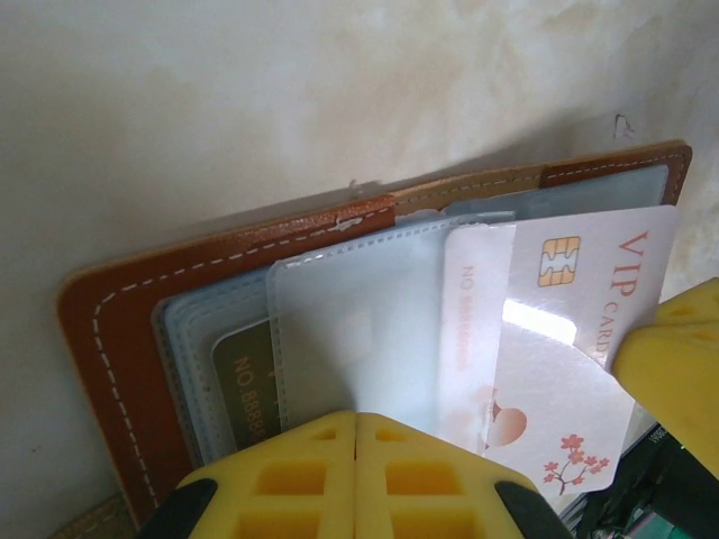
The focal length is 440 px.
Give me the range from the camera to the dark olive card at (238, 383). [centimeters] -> 7.3 centimeters.
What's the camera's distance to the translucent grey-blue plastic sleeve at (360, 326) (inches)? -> 3.3 inches.
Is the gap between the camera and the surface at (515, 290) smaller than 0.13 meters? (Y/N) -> Y.
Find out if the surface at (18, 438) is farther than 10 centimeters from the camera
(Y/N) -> N.
